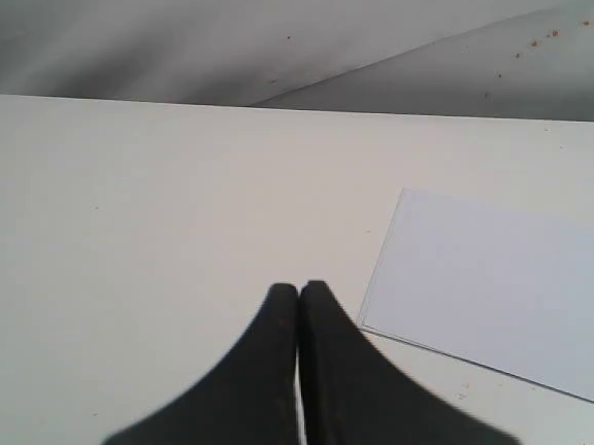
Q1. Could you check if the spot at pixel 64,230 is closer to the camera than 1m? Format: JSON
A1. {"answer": true}

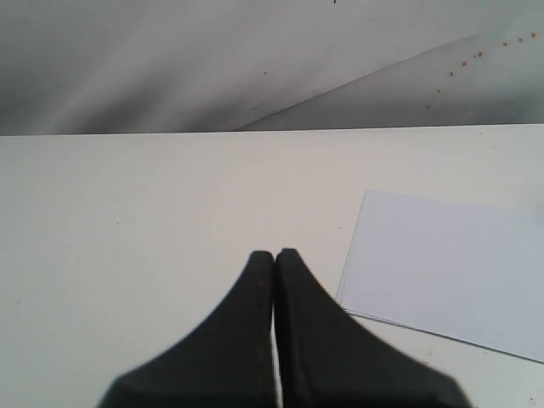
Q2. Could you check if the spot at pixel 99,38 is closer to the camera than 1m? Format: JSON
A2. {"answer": true}

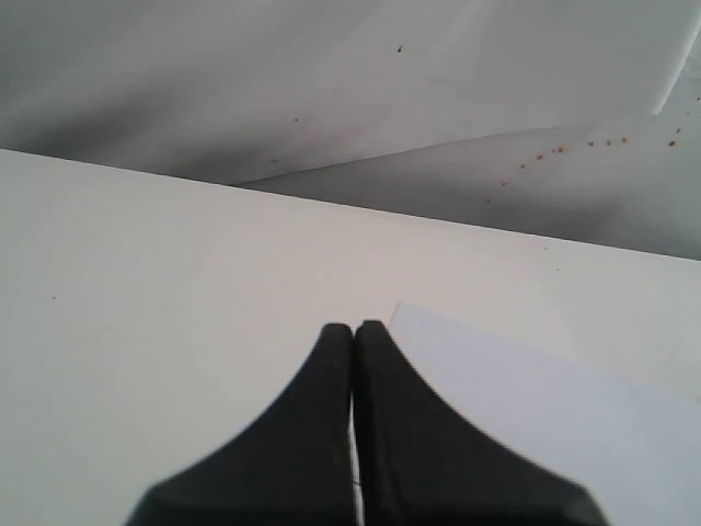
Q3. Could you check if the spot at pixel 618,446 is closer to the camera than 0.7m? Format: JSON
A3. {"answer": true}

